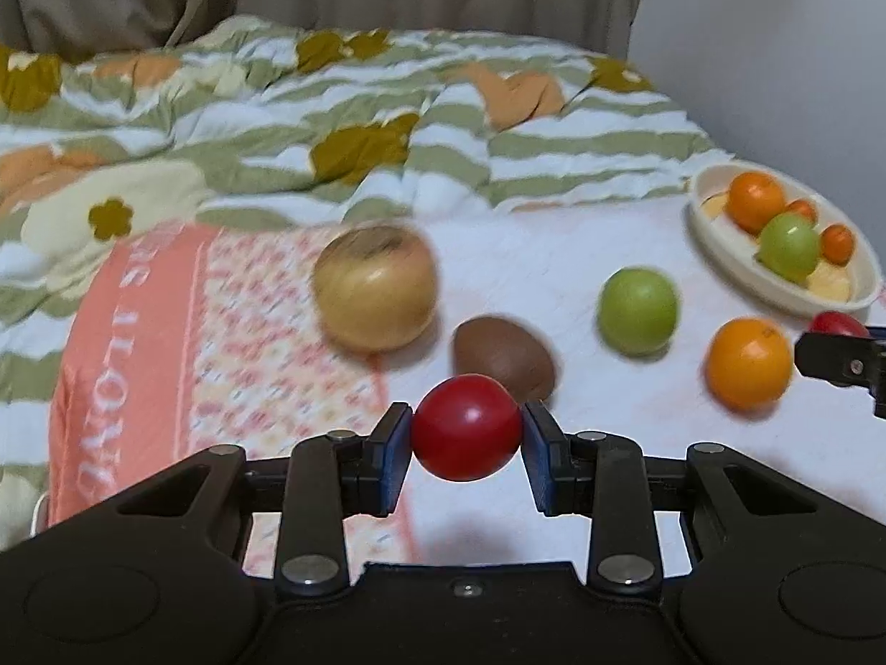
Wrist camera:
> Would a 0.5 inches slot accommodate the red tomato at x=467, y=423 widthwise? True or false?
False.
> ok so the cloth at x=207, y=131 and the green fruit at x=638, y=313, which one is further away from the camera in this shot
cloth
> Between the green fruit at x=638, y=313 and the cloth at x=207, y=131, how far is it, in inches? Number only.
30.5
